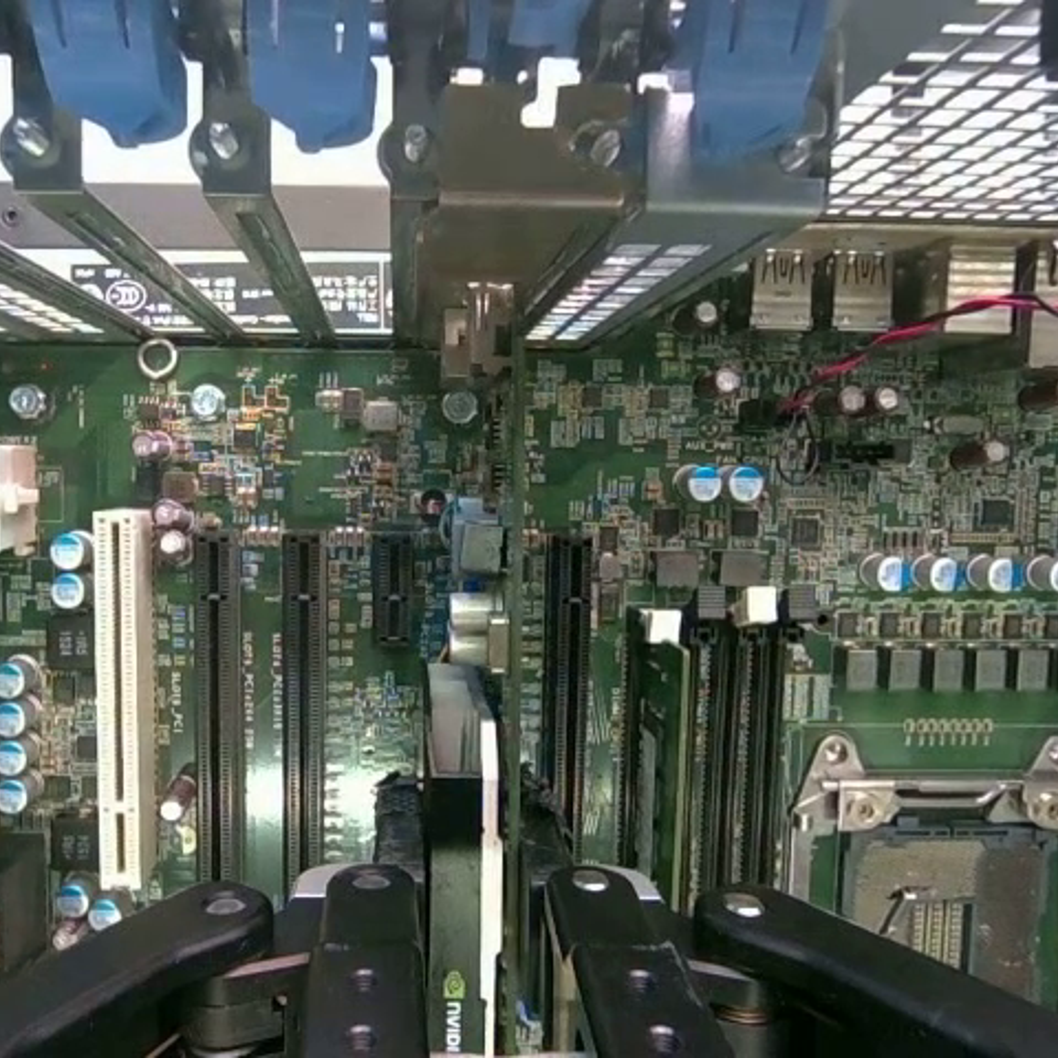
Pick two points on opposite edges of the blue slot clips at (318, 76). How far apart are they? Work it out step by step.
Actual size ≈ 1.2 cm
Edges: (247, 76), (375, 76)
Apparent size = 375 - 247 = 128 px
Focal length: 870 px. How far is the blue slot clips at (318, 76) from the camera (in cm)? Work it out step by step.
Distance = focal length · actual size / apparent size = 870 · 1.2 / 128 = 8.2 cm
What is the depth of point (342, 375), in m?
0.20
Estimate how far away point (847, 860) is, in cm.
21.0
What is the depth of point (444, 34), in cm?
8.6
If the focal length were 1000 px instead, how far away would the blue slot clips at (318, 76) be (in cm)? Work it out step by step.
Distance = focal length · actual size / apparent size = 1000 · 1.2 / 128 = 9.4 cm
